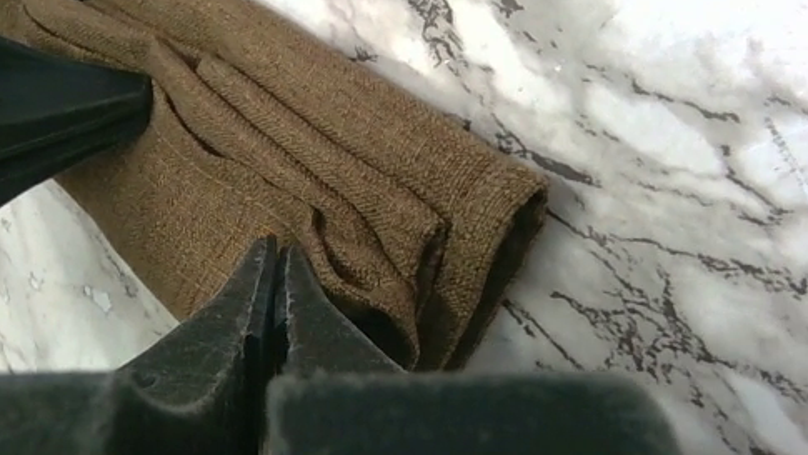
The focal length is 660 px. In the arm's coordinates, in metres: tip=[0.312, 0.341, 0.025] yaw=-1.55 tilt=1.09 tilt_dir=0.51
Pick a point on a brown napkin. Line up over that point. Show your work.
Brown napkin: at (275, 137)
Where the gripper would land: (321, 257)
Offset right in the picture ~ -0.004 m
Offset up in the picture ~ 0.029 m
Picture right, in the arm's axes = (cos(yaw), sin(yaw)) = (cos(-1.55), sin(-1.55)) = (0.021, -1.000)
Picture up, in the arm's axes = (-sin(yaw), cos(yaw)) = (1.000, 0.021)
Move = offset right * picture right + offset up * picture up = -0.004 * (0.021, -1.000) + 0.029 * (1.000, 0.021) = (0.029, 0.005) m
Target = tip + move = (0.312, 0.341) + (0.029, 0.005) = (0.341, 0.346) m
Length of the move = sqrt(0.029**2 + 0.005**2) = 0.029 m
Lined up before the move (within 0.02 m)? 0.029 >= 0.02, so no
